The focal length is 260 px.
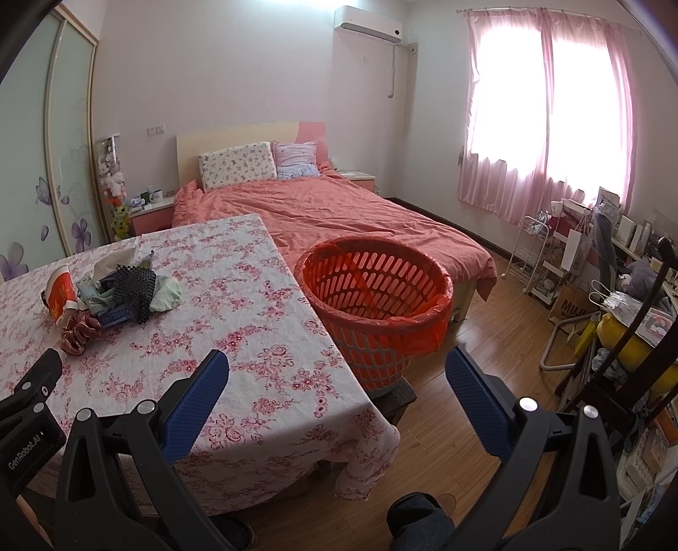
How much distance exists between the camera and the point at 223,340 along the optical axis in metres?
0.285

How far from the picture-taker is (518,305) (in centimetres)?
156.1

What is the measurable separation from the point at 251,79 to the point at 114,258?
2.426 metres

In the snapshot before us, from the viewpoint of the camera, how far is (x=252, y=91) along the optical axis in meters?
1.921

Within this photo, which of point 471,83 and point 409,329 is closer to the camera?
point 409,329

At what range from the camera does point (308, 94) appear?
2.195m

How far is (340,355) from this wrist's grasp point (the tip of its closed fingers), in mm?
161

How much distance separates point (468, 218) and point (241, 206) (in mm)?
2227

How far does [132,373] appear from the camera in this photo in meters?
0.219

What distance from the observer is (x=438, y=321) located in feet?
1.210

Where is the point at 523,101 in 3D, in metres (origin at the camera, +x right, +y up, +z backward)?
(1.627, 1.547, -1.471)

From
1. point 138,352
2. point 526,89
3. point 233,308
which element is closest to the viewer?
point 138,352

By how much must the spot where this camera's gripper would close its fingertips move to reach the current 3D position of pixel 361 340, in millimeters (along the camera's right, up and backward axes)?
(31, -54, -234)

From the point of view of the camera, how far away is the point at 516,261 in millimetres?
2017

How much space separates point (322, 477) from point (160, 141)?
2.652 meters

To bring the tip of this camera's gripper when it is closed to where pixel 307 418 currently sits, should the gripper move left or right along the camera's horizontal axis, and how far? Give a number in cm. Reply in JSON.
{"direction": "left", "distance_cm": 3.0}

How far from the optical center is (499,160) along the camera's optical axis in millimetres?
1943

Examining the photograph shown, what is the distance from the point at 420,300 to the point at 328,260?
21.1 centimetres

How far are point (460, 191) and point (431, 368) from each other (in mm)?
2053

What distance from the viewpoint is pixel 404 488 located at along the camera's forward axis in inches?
25.44

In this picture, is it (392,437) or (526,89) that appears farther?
(526,89)

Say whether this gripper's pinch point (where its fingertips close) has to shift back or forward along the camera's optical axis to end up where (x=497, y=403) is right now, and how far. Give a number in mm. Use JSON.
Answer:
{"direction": "back", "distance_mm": 62}

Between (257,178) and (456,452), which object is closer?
(456,452)

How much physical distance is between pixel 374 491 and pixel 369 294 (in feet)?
2.192

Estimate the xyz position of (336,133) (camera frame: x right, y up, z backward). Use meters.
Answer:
(-0.027, 1.568, -2.565)

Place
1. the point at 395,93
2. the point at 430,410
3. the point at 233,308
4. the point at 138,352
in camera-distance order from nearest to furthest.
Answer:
the point at 138,352 → the point at 233,308 → the point at 430,410 → the point at 395,93

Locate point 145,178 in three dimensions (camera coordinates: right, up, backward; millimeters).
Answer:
(-1772, 903, -1795)
